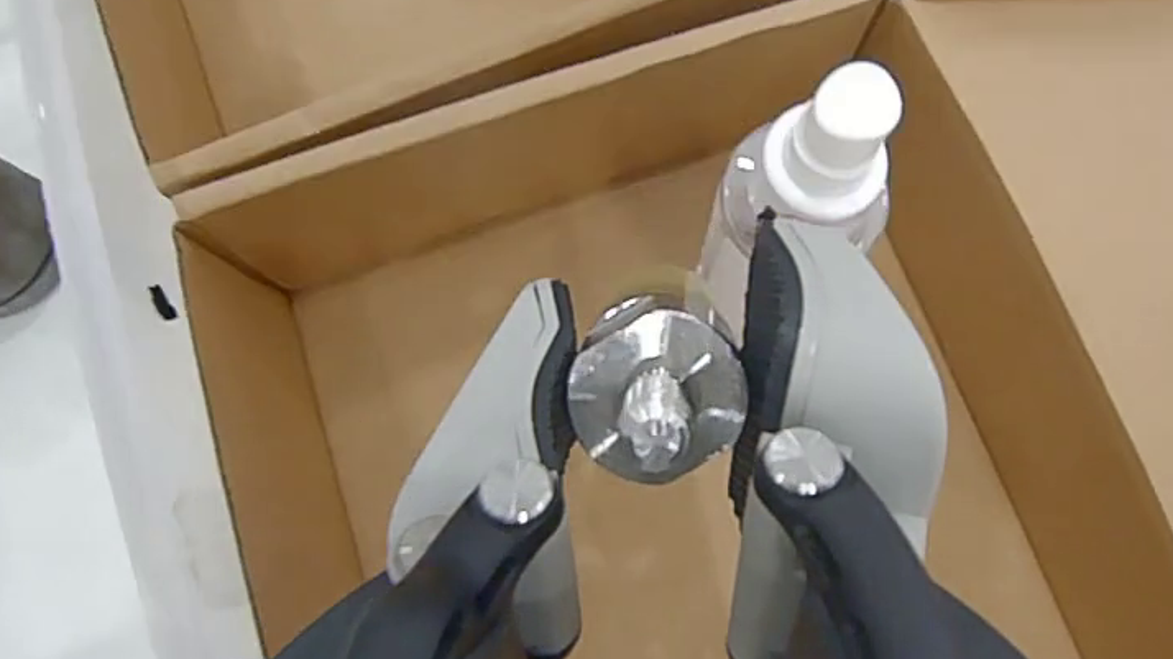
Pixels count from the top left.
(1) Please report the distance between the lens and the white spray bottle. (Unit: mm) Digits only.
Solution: 147
